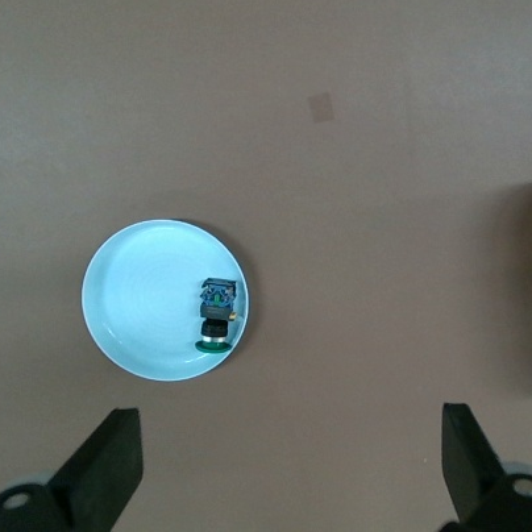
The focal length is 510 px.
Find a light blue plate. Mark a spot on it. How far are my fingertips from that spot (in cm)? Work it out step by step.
Where the fingertips would meet: at (294, 414), depth: about 16.4 cm
Light blue plate: at (145, 275), depth: about 57.8 cm
Forward = object depth - fingertip depth = 57.8 - 16.4 = 41.4 cm
Right of the fingertips: about -19.5 cm
Down from the fingertips: about -0.1 cm
Total distance = sqrt(forward^2 + right^2 + down^2) = sqrt(41.4^2 + (-19.5)^2 + (-0.1)^2) = 45.8 cm
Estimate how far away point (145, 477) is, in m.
0.609
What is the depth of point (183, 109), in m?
0.557
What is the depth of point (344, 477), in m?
0.609
